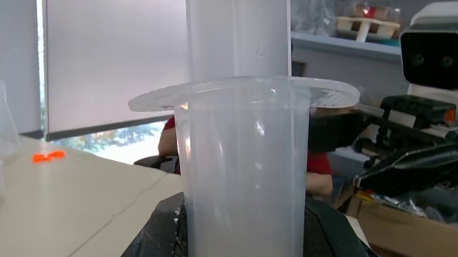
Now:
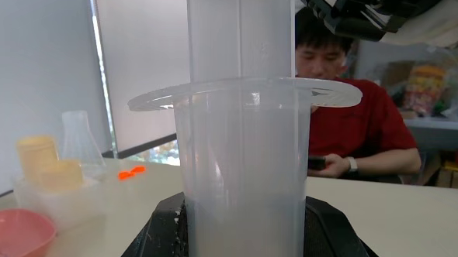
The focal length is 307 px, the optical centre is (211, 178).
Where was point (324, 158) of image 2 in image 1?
hidden
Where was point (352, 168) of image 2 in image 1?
hidden
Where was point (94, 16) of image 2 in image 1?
out of view
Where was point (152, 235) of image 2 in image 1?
on the gripper
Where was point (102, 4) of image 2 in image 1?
out of view
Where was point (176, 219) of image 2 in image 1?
on the gripper
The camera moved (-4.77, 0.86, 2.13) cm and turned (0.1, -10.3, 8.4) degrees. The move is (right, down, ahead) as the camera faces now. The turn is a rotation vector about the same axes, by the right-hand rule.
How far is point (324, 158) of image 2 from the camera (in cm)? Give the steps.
Match in image 1: hidden, so can't triangulate
Estimated depth ≈ 92.2 cm
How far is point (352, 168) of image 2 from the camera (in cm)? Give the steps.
Match in image 1: hidden, so can't triangulate
Estimated depth ≈ 90.1 cm
